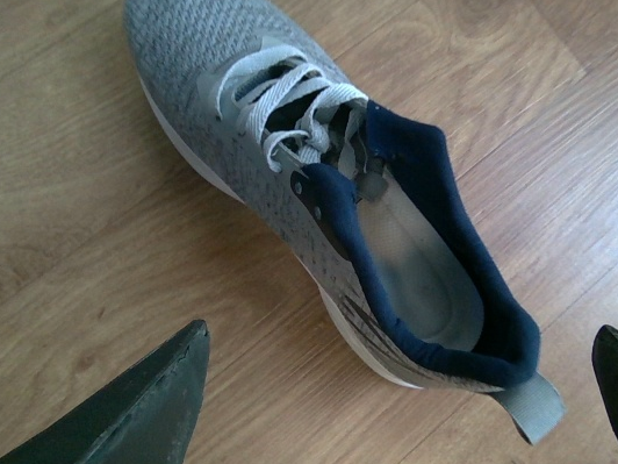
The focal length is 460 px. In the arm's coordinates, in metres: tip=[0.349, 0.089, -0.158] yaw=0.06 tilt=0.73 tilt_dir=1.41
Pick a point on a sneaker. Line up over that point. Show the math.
Sneaker: at (342, 181)
Going straight down, the gripper lands at: (316, 325)
Gap right in the image ≈ -0.004 m
Gap up in the image ≈ 0.053 m
Image right, in the arm's axes = (cos(yaw), sin(yaw)) = (cos(0.06), sin(0.06)) = (0.998, 0.060)
Image up, in the arm's axes = (-sin(yaw), cos(yaw)) = (-0.060, 0.998)
Move = gap right · image right + gap up · image up = -0.004 · (0.998, 0.060) + 0.053 · (-0.060, 0.998) = (-0.007, 0.053) m
Goal = tip + move = (0.349, 0.089) + (-0.007, 0.053) = (0.342, 0.142) m
Distance to move = √((-0.007)² + 0.053²) = 0.053 m
Lined up before moving (within 0.02 m)? 0.053 ≥ 0.02, so no
